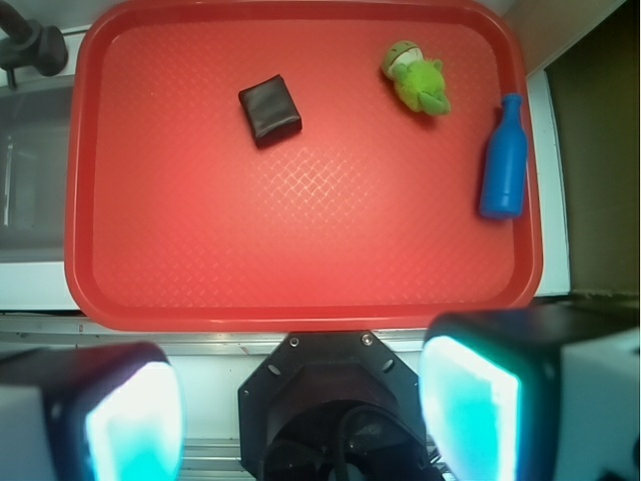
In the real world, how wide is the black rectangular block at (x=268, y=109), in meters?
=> 0.045 m
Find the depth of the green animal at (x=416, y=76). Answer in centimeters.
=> Looks like 29.3 cm.
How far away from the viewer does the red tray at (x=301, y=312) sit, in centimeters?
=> 29.9 cm.
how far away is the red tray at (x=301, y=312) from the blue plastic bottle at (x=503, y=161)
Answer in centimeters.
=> That's roughly 23.0 cm.
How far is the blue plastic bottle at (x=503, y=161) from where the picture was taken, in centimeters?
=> The blue plastic bottle at (x=503, y=161) sits about 29.4 cm away.
